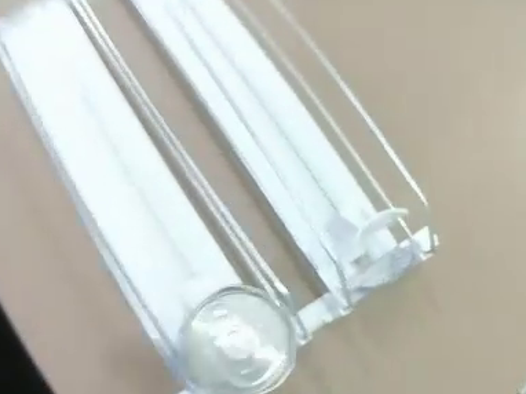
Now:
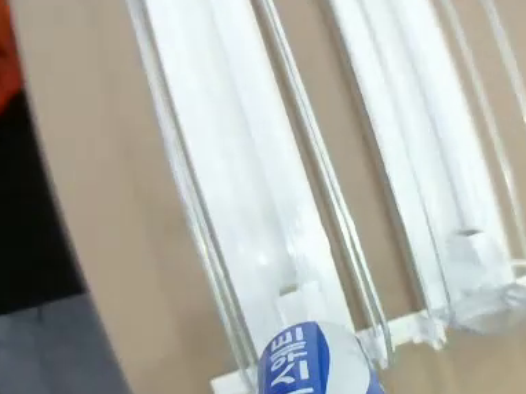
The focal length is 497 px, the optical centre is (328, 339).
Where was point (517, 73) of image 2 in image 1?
[347, 73]
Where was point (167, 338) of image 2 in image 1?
[107, 380]
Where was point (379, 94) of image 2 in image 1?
[234, 122]
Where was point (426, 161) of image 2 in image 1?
[288, 165]
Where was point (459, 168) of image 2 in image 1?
[318, 162]
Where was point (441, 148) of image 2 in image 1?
[298, 150]
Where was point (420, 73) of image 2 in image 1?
[264, 95]
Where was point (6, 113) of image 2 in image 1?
out of view
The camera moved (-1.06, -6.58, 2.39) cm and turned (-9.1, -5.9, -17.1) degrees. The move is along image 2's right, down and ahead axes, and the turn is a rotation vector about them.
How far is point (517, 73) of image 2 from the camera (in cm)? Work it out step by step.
Match in image 1: (347, 73)
Lens distortion: too large to triangulate
Depth: about 30.0 cm
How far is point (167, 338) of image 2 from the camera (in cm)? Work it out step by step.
Match in image 1: (107, 380)
Lens distortion: too large to triangulate
Depth: about 31.9 cm
